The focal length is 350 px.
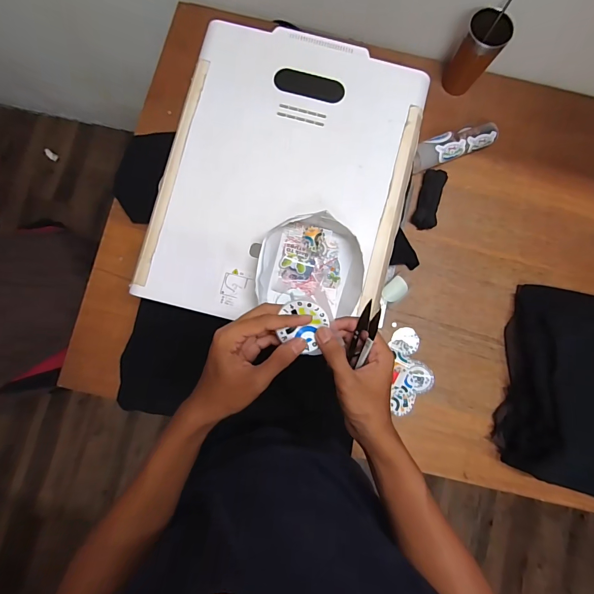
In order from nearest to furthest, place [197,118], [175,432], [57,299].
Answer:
[175,432], [197,118], [57,299]

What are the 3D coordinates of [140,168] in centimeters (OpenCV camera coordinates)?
(-33.7, -27.7, 75.8)

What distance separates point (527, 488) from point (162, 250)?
840 mm

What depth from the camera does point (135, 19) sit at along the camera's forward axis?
1.623 m

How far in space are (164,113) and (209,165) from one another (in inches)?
12.30

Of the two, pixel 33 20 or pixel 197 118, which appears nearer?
pixel 197 118

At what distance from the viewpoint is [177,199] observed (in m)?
0.582

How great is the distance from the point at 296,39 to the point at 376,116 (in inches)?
7.81

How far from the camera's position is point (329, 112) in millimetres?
601

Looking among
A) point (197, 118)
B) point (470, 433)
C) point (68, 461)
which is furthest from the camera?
point (68, 461)

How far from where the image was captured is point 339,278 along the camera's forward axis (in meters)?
0.572

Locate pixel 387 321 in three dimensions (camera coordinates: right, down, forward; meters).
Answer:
(0.192, 0.051, 0.743)

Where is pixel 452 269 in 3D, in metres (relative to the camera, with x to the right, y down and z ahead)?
(0.336, -0.059, 0.760)

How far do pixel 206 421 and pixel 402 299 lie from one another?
0.520 metres

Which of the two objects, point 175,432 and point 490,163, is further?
point 490,163

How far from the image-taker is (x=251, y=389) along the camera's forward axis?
0.356 meters

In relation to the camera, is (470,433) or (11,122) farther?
(11,122)

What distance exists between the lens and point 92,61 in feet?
5.244

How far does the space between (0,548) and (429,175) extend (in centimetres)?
204.1

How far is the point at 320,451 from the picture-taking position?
0.522 metres

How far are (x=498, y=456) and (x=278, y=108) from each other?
2.585ft

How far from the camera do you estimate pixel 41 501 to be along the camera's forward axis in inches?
55.25

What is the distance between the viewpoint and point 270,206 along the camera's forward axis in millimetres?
582
